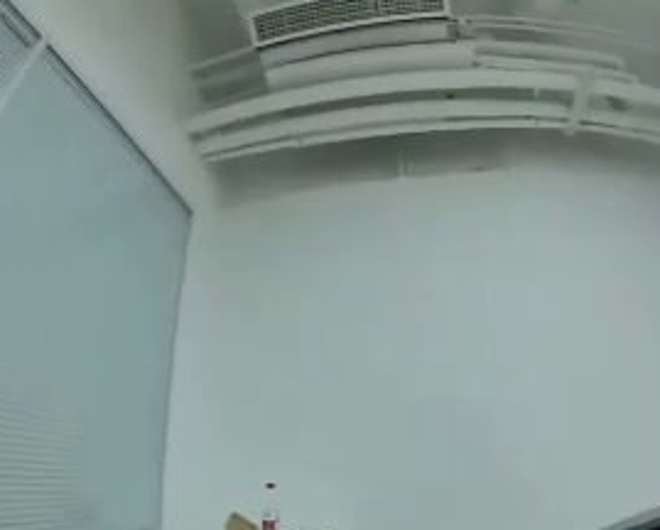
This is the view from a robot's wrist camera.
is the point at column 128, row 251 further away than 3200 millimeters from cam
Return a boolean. False
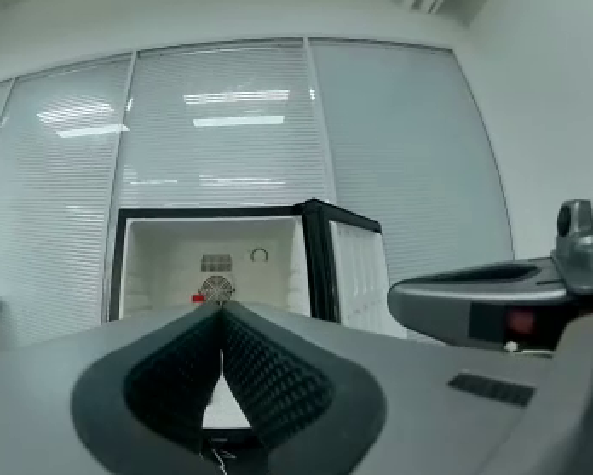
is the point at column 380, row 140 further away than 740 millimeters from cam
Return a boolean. True
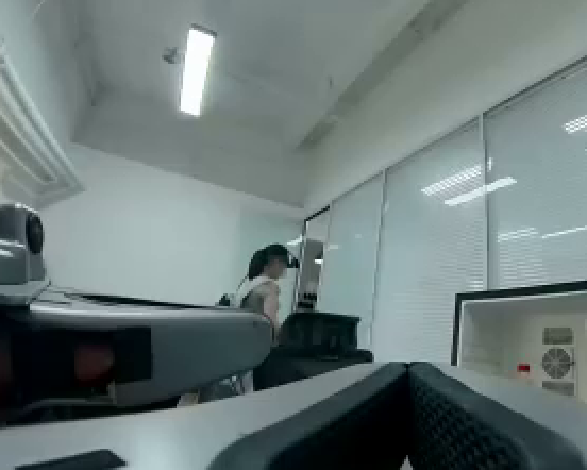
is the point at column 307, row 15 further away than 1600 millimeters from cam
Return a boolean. True
